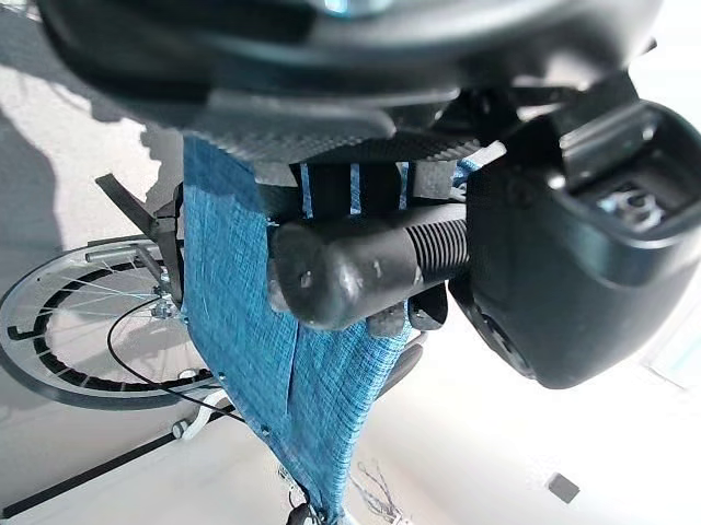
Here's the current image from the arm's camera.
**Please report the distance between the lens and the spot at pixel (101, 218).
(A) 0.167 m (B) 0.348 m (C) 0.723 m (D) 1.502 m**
(C) 0.723 m

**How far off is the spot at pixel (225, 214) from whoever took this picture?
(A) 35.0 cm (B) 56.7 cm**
(A) 35.0 cm

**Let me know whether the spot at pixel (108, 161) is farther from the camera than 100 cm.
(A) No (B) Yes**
(A) No

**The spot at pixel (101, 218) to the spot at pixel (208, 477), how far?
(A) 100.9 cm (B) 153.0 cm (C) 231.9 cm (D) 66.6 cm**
(A) 100.9 cm

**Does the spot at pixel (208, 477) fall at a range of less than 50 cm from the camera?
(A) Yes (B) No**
(B) No

